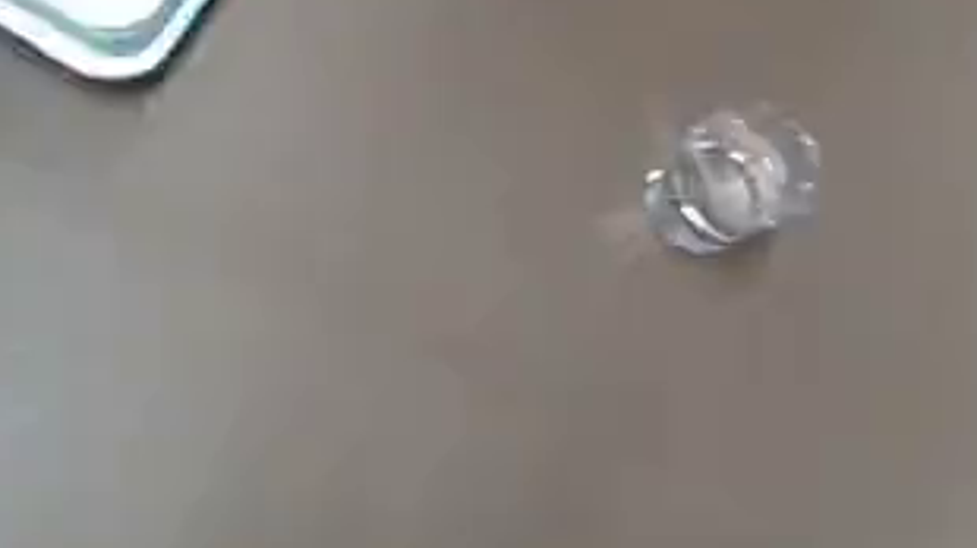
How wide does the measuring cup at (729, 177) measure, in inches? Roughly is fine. For the measuring cup at (729, 177), the width is 2 in.
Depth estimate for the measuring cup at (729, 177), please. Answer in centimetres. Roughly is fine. The measuring cup at (729, 177) is at a depth of 49 cm.
